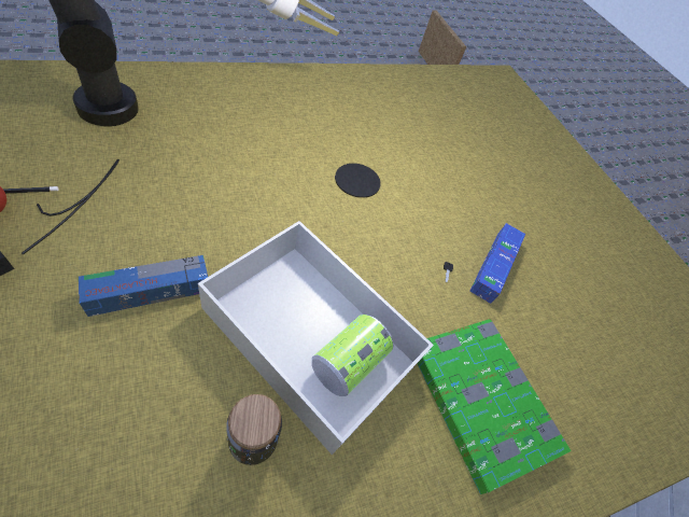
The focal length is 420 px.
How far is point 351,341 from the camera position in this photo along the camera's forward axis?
0.60 m

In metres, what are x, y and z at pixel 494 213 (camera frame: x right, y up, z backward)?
(0.337, 0.100, -0.936)

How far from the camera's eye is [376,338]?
0.61 meters

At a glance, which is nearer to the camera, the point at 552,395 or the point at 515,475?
the point at 515,475

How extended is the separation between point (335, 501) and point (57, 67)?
1.05m

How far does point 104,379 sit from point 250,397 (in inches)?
9.07

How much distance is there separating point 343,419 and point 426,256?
1.182 ft

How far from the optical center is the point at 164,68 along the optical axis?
3.288ft

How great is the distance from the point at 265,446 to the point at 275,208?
18.13 inches

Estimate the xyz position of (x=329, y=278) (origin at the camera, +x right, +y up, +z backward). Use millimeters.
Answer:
(-26, -35, -732)

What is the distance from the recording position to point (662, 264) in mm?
950

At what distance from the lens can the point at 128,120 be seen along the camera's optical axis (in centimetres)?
86.9

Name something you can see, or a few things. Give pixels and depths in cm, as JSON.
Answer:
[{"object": "book", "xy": [489, 406], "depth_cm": 63.9}, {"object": "coaster", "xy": [357, 180], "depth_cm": 90.5}, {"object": "box", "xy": [497, 264], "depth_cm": 79.8}, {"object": "can", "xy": [352, 354], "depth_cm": 58.9}]

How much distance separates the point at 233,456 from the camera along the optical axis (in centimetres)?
54.8

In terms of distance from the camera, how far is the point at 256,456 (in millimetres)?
503

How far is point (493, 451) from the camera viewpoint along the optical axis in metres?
0.60
